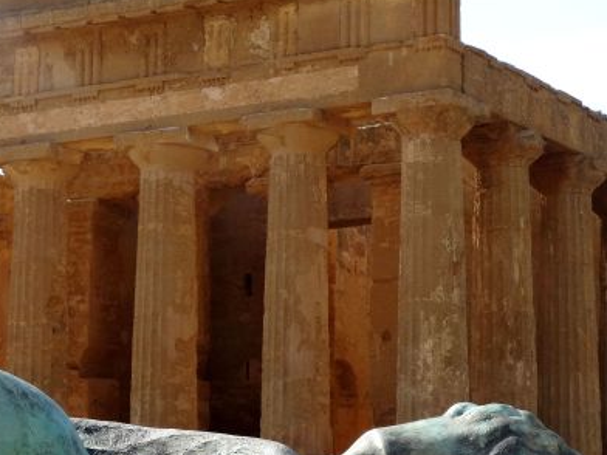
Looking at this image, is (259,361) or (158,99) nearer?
(158,99)

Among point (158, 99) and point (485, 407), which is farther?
point (158, 99)

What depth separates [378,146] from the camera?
27.8 meters

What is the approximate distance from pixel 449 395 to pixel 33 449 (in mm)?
20546

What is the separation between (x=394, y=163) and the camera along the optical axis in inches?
1079

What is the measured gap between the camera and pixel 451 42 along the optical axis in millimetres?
23574

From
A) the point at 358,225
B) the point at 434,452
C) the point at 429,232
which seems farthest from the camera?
the point at 358,225

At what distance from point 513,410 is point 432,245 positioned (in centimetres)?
2126

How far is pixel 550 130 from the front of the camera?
2581cm

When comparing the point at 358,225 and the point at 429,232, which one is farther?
the point at 358,225

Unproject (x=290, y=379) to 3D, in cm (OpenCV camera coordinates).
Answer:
(-16, 184, 2397)

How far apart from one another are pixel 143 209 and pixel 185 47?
7.05ft

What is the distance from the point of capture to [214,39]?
2540cm

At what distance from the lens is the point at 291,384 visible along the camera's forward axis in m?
23.9

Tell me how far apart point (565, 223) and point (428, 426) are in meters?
24.6

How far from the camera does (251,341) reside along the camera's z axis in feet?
100

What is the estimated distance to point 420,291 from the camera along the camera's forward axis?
23.3 metres

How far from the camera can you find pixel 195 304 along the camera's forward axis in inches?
1016

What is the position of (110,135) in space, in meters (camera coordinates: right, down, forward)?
(-2.50, -1.19, 26.01)

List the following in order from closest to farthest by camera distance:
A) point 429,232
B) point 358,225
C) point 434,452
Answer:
point 434,452
point 429,232
point 358,225

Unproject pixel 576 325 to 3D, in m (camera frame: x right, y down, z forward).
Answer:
(3.62, 1.30, 26.30)

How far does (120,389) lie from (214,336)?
1734 mm

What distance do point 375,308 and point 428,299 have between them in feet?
12.4
